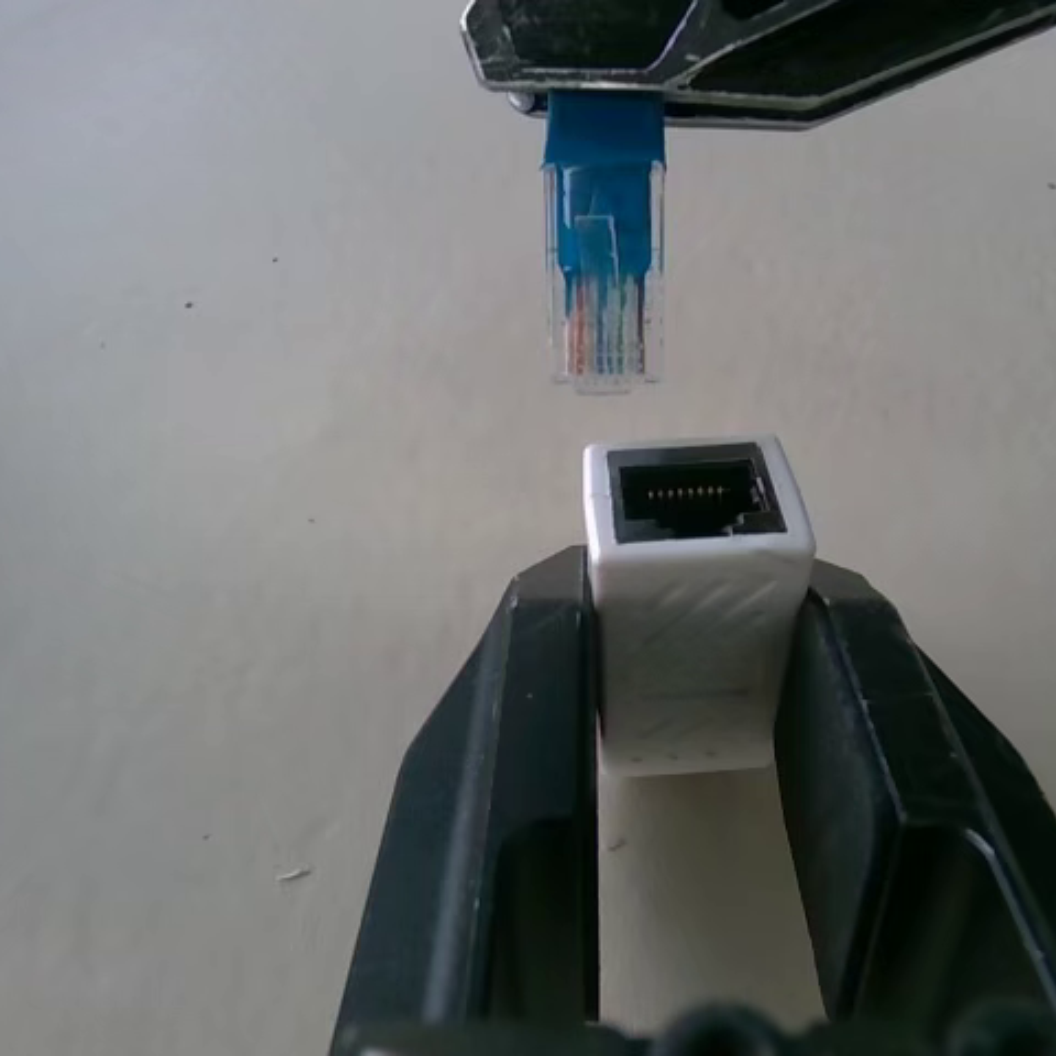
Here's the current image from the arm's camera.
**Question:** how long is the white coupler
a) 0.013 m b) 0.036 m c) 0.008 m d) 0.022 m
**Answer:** b) 0.036 m

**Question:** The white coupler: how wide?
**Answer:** 0.019 m.

